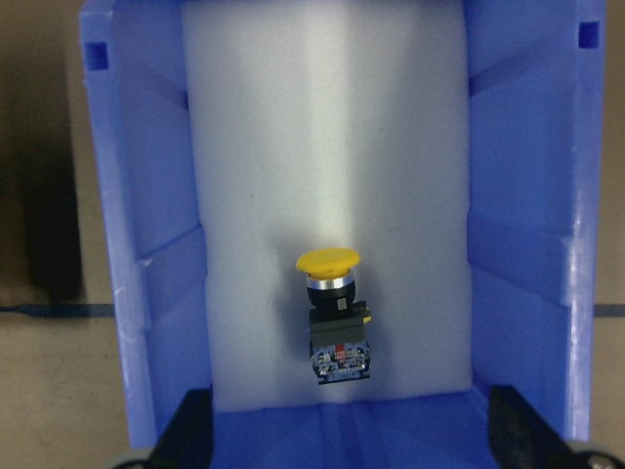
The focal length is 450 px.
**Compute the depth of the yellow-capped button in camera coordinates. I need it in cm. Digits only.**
26.8

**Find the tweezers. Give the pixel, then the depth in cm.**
Not in frame

